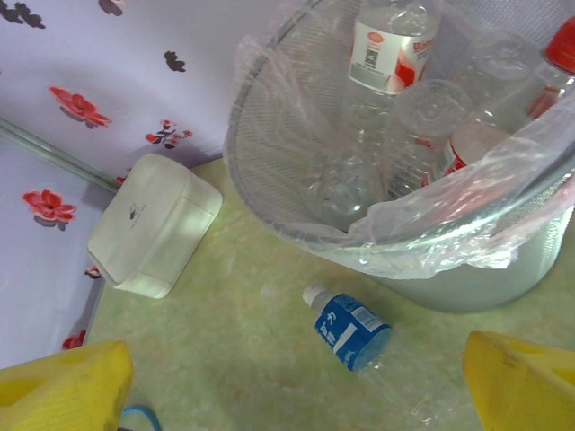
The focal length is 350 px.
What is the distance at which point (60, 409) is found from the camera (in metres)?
0.068

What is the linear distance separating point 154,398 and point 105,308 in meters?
0.279

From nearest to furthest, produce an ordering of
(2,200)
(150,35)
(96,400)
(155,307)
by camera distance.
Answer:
(96,400) → (150,35) → (155,307) → (2,200)

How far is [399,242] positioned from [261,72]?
0.209 meters

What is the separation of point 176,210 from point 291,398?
1.208ft

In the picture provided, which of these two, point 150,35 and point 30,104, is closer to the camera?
point 150,35

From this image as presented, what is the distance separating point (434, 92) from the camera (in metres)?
0.285

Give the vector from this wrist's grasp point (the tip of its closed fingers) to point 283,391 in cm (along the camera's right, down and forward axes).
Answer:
(-1.1, 20.1, 37.7)

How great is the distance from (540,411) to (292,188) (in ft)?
0.817

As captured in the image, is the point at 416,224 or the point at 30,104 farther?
the point at 30,104

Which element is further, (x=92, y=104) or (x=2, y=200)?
(x=2, y=200)

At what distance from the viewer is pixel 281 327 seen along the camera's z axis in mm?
513

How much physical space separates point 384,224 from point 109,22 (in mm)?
558

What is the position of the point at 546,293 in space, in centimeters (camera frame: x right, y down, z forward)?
(26.6, 8.0, 35.9)

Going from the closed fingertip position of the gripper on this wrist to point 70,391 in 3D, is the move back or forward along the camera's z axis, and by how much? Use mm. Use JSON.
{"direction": "back", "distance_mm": 22}

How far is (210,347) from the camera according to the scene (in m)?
0.568

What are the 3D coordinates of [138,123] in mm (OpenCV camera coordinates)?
(-316, -194, 727)

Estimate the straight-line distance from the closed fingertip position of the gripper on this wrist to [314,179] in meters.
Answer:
0.221

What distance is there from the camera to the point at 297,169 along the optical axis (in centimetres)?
31.6

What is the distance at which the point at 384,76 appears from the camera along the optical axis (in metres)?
0.293

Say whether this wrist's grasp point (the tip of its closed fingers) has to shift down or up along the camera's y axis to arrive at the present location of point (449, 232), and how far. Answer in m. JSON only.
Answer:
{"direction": "up", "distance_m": 0.029}

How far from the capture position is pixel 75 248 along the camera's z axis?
863 millimetres

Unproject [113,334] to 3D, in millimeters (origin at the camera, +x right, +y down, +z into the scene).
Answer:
(-365, 245, 718)

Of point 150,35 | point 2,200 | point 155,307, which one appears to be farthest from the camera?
point 2,200

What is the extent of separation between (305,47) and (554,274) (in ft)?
1.123

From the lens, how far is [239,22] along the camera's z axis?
0.504 metres

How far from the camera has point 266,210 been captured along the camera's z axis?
262mm
